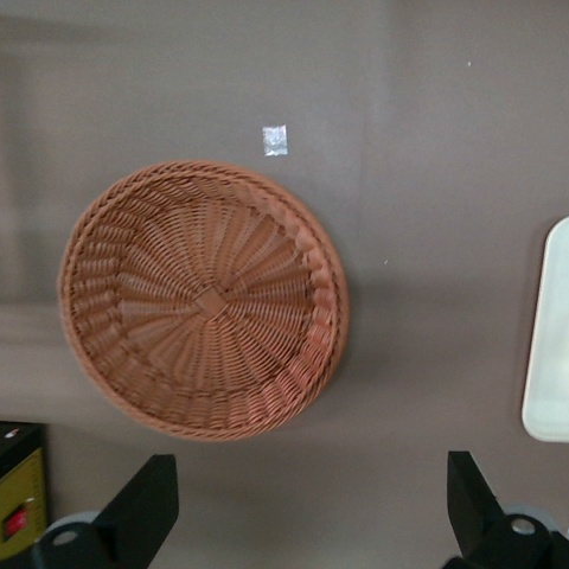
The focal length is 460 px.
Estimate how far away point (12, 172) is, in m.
0.49
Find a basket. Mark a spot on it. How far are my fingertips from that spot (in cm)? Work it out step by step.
Where the fingertips would meet: at (309, 438), depth ~ 16.3 cm
Basket: at (204, 289), depth ~ 49.9 cm
Forward = object depth - fingertip depth = 49.9 - 16.3 = 33.6 cm
Right of the fingertips ~ -13.9 cm
Down from the fingertips ~ -5.4 cm
Total distance = sqrt(forward**2 + right**2 + down**2) = sqrt(33.6**2 + (-13.9)**2 + (-5.4)**2) = 36.8 cm
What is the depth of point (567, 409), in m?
0.55
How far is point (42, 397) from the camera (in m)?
0.54
